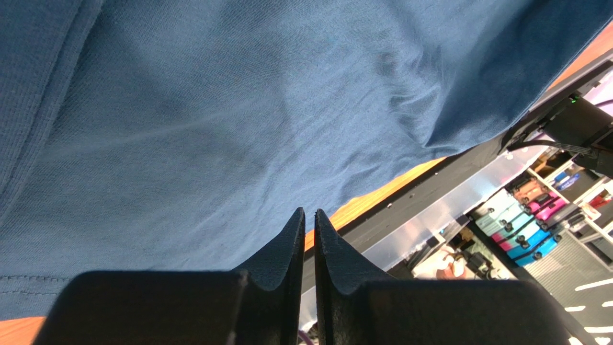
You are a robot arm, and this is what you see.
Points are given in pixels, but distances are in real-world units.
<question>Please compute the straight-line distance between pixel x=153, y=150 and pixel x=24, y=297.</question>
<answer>0.092 m</answer>
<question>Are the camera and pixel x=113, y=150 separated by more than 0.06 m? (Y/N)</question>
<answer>Y.</answer>
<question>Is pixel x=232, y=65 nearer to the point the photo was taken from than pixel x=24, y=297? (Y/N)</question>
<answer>Y.</answer>
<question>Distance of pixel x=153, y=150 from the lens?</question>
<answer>0.113 m, roughly.</answer>
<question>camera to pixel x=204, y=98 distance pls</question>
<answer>Close to 0.108 m.</answer>
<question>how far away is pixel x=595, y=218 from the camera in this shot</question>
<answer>3.491 m from the camera.</answer>
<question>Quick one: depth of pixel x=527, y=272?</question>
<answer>Close to 3.563 m.</answer>
